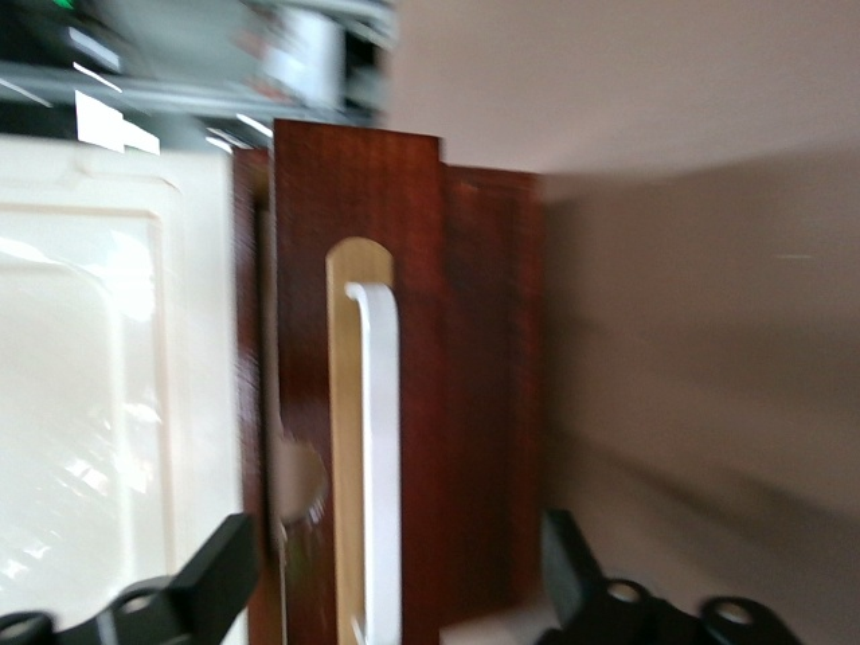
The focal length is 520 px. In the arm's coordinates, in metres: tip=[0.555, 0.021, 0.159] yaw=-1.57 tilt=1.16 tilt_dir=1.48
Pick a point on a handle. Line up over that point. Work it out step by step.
Handle: pixel (380, 444)
Going straight down, the gripper lands at: (734, 434)
Offset right in the image: about -0.059 m
Offset up in the image: about -0.001 m
Image right, in the arm's axes = (cos(yaw), sin(yaw)) = (cos(-1.57), sin(-1.57)) = (0.001, -1.000)
Image up, in the arm's axes = (-sin(yaw), cos(yaw)) = (1.000, 0.001)
Move = offset right * image right + offset up * image up = -0.059 * (0.001, -1.000) + (-0.001) * (1.000, 0.001) = (-0.001, 0.059) m
Goal = tip + move = (0.555, 0.021) + (-0.001, 0.059) = (0.554, 0.080) m
Length of the move = sqrt((-0.001)^2 + 0.059^2) = 0.059 m
Lined up already (within 0.02 m)? 0.059 >= 0.02, so no
